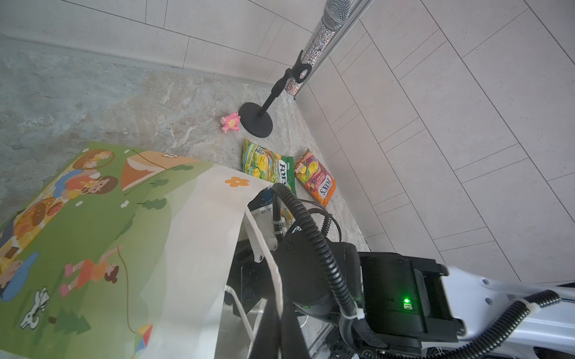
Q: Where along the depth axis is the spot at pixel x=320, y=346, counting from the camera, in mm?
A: 443 mm
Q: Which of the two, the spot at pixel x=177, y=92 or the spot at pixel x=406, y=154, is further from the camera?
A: the spot at pixel x=406, y=154
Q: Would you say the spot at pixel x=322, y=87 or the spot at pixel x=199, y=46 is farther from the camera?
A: the spot at pixel x=322, y=87
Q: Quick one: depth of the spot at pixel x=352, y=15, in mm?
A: 648 mm
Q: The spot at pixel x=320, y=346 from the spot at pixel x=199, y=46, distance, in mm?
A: 759 mm
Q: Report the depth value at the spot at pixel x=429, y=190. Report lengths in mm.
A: 613 mm
